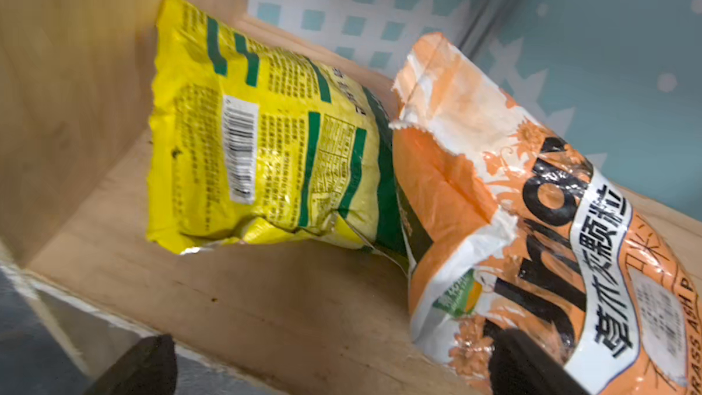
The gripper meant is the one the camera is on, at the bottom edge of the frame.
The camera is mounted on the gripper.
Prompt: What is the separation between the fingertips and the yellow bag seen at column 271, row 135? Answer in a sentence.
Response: The fingertips are 83 mm from the yellow bag seen at column 271, row 135.

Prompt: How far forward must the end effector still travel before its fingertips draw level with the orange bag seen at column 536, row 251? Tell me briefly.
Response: 49 mm.

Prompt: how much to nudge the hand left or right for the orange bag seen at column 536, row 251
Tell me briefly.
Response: 73 mm right or so.

